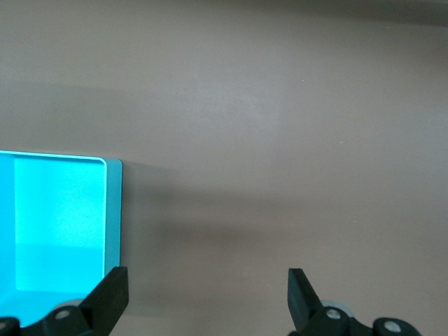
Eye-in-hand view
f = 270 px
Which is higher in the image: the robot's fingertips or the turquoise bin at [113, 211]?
The turquoise bin at [113, 211]
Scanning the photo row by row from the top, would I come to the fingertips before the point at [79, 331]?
Yes
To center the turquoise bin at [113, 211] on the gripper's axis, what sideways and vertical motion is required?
Left 205 millimeters, down 44 millimeters
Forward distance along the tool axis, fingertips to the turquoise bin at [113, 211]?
Roughly 346 millimeters
